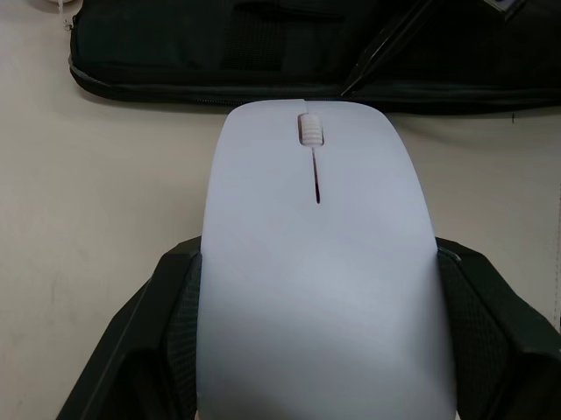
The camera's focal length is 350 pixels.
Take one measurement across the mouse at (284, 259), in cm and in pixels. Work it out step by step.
Actual size ≈ 5.2 cm
Edges: (202, 259), (436, 259)
Apparent size = 436 - 202 = 234 px
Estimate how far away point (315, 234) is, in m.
0.079
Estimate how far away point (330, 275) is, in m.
0.074
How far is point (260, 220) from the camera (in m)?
0.081
